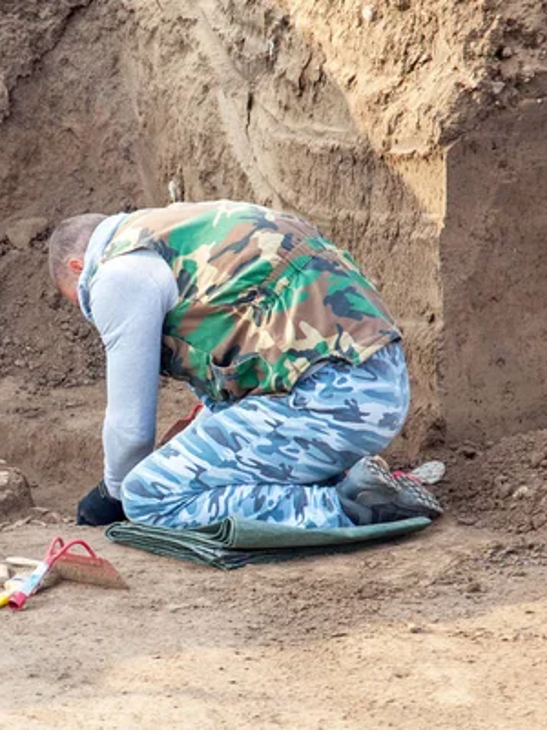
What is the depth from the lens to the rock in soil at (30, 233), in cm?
721.1
